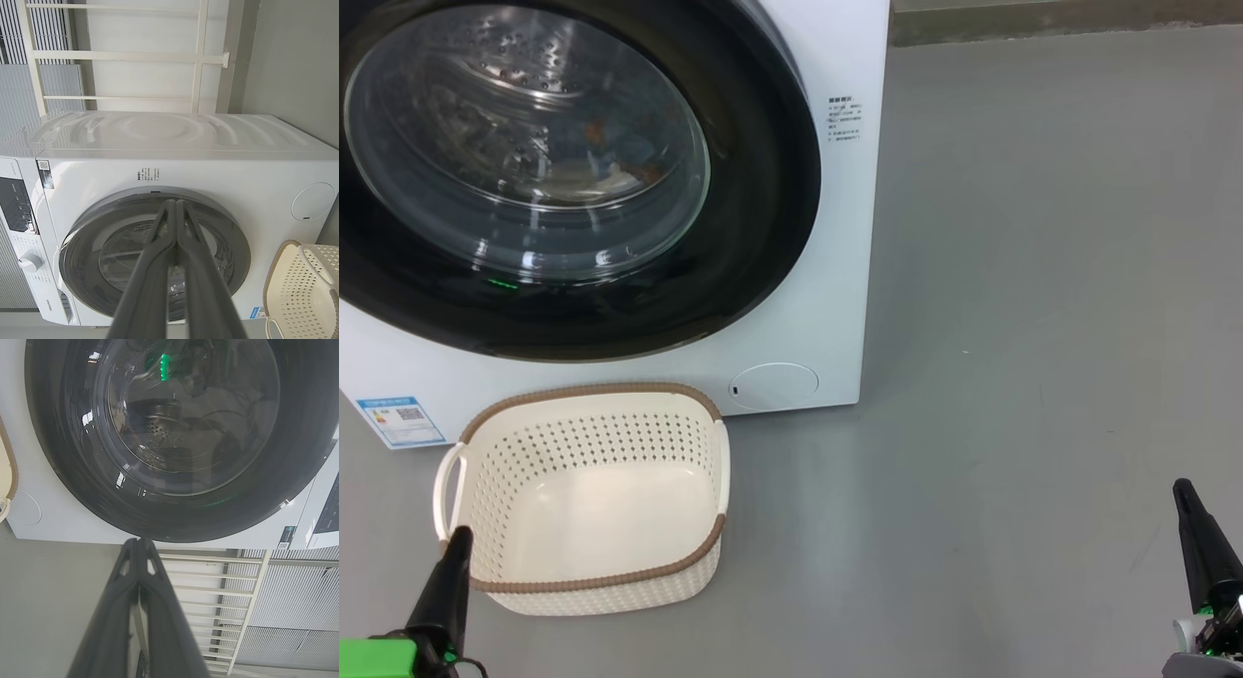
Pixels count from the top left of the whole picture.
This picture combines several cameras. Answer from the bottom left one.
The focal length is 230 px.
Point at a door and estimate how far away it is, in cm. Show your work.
Pixel: (79, 456)
Opposite edges: (38, 440), (332, 440)
Size in pixels = 332 - 38 = 294 px
Actual size: about 44.9 cm
Depth = focal length * actual size / size in pixels = 230 * 44.9 / 294 = 35.1 cm
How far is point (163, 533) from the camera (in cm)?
45.0
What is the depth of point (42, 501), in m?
0.50
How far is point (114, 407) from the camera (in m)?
0.39
